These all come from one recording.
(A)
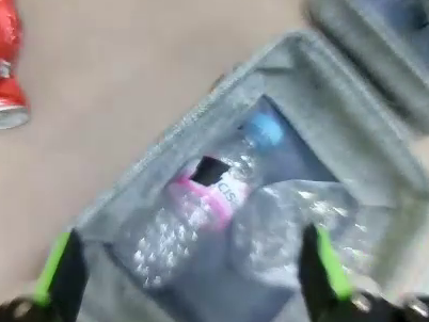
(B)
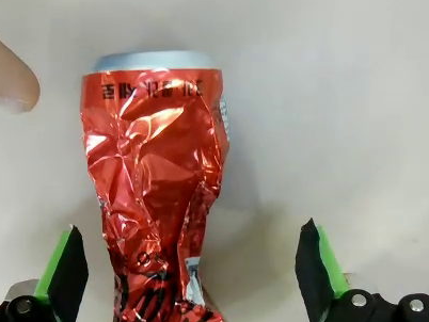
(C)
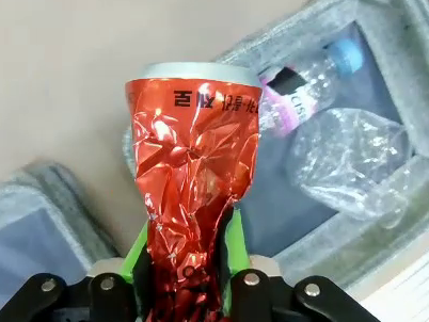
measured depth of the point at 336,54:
12.7 inches
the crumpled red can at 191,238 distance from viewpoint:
4.8 inches
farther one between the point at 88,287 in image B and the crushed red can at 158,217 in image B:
the point at 88,287 in image B
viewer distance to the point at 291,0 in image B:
6.4 inches
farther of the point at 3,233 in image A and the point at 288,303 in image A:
the point at 288,303 in image A
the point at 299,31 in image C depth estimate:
13.2 inches
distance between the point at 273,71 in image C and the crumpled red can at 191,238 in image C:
8.8 inches
